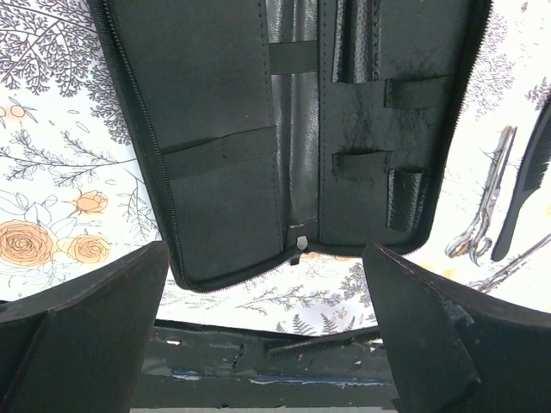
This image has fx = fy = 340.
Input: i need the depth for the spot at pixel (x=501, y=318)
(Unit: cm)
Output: That's 6.7 cm.
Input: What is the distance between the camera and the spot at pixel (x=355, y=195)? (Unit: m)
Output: It's roughly 0.261 m from the lens.
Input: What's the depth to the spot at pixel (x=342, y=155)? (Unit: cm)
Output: 23.9 cm or so.
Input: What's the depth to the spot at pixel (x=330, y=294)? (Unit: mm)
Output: About 341 mm from the camera.
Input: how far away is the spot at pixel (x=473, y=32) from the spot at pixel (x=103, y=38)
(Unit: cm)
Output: Looks like 20.2 cm.
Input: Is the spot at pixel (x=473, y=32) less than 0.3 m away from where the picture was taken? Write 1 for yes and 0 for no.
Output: 1
